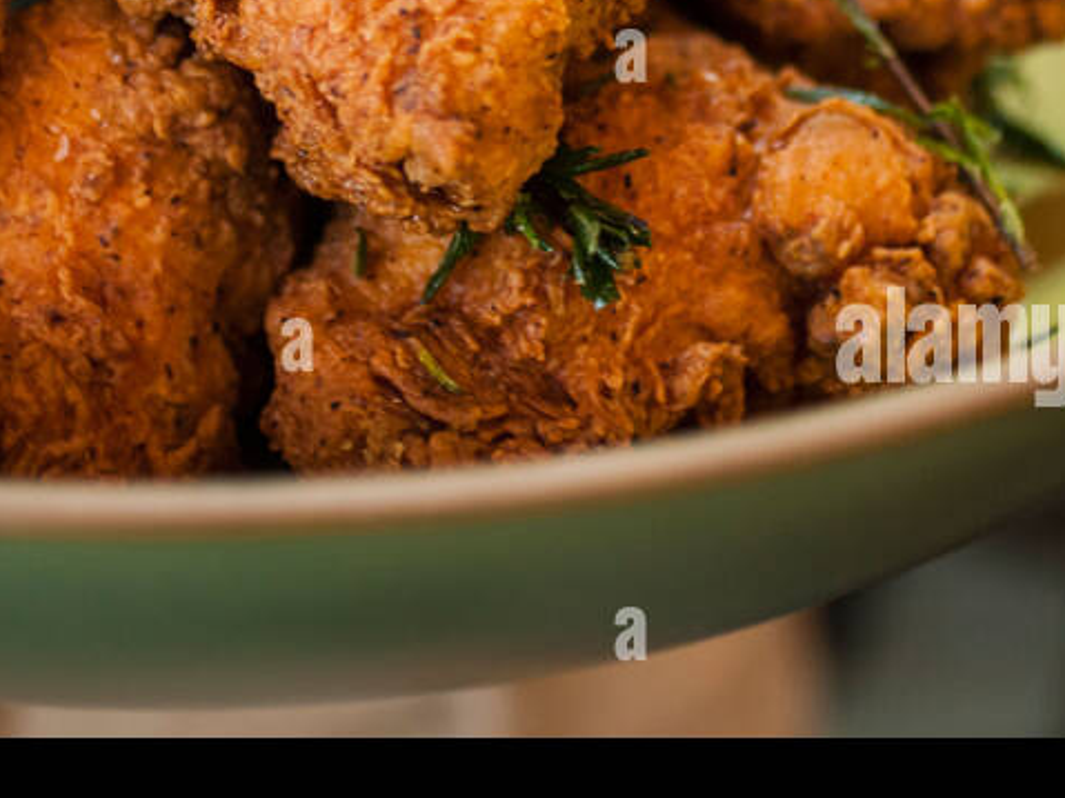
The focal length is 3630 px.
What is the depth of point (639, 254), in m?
0.45
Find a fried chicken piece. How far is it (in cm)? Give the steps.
Position in the image: (674, 294)
Endpoints: (263, 410), (946, 174)
Apparent span = √((946 - 263)² + (410 - 174)²) = 723 px
Physical span ≈ 9.0 cm
Distance = focal length · physical span / apparent span = 3630 · 9.0 / 723 = 45.2 cm
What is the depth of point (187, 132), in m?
0.46
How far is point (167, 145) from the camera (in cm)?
45.8
